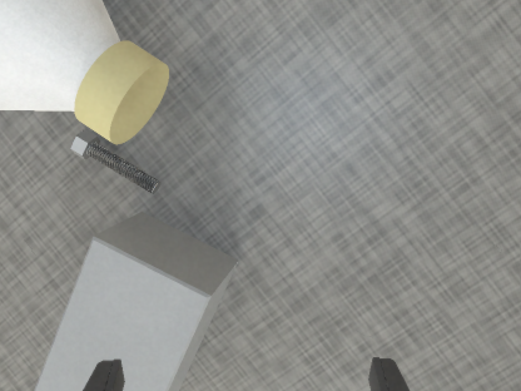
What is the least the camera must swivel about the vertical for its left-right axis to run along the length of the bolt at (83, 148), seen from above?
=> 29°.
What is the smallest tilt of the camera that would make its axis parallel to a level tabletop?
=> 75°.
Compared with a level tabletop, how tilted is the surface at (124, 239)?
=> 90°.
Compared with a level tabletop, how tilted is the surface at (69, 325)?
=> 1°.
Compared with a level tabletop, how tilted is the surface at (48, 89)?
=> 44°.
